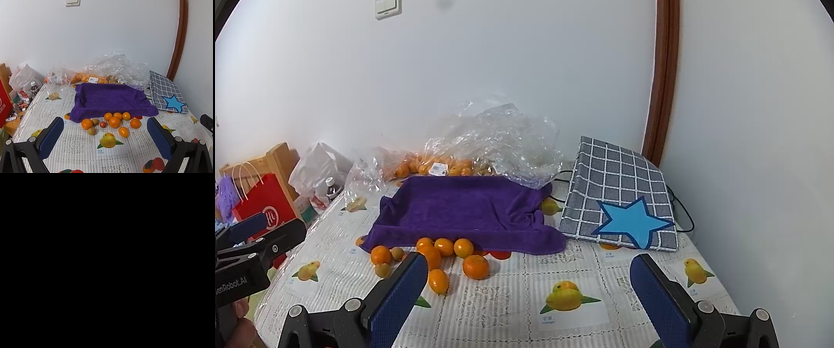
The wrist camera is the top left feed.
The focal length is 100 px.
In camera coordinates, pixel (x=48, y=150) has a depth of 6 centimeters.
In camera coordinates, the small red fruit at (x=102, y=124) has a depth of 34 centimeters.
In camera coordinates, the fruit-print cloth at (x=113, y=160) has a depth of 23 centimeters.
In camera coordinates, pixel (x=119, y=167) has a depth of 21 centimeters.
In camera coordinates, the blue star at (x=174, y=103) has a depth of 47 centimeters.
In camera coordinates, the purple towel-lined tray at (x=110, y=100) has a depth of 49 centimeters.
